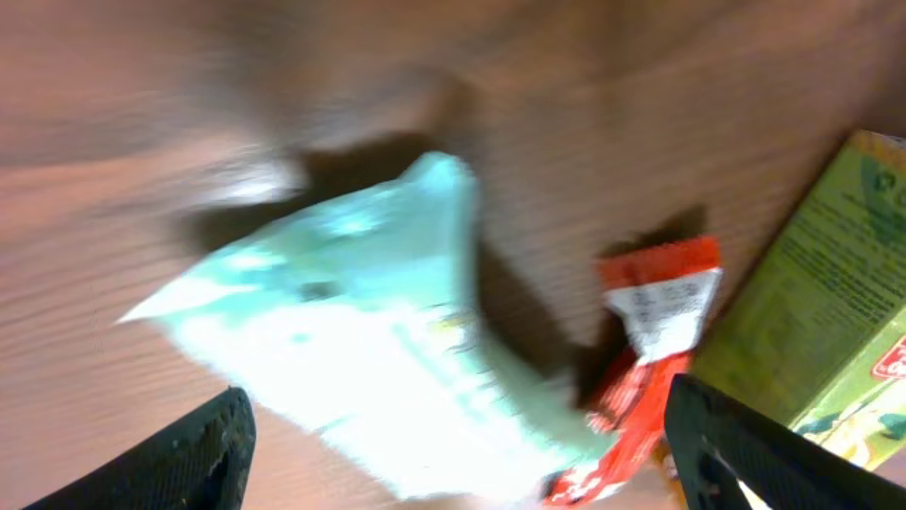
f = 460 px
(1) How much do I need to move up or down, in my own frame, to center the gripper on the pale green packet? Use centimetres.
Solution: 1.8cm up
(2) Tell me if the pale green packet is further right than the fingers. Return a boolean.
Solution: False
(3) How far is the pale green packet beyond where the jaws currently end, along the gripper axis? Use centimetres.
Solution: 1.4cm
